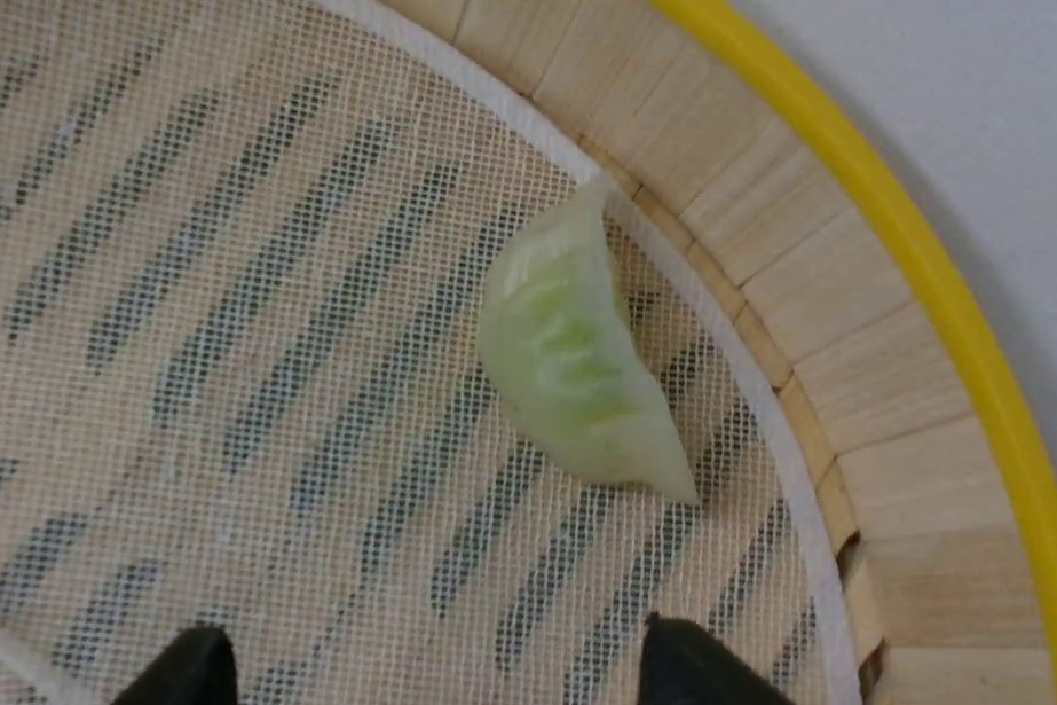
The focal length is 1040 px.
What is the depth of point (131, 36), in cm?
16.8
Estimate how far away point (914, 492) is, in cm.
15.7
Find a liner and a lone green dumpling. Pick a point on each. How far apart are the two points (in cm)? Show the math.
Liner: at (109, 345), depth ~ 16.0 cm
Lone green dumpling: at (574, 367), depth ~ 16.0 cm
Gap in the image plane ~ 7.2 cm
Depth gap = 16.0 - 16.0 = 0.0 cm
Distance = sqrt(gap in the image plane**2 + depth gap**2) = sqrt(7.2**2 + 0.0**2) = 7.2 cm
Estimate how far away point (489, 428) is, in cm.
16.6
